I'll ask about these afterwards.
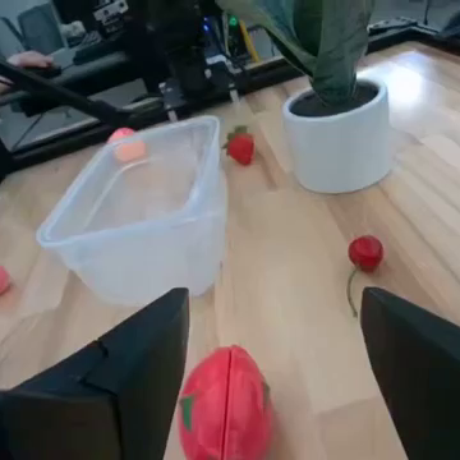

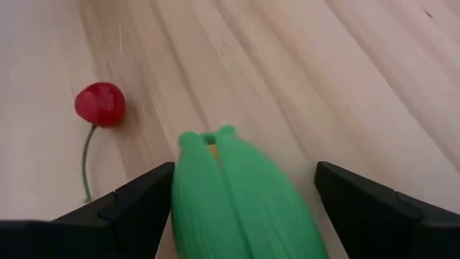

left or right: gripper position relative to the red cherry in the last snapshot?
Right.

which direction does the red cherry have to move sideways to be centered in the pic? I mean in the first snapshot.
Left.

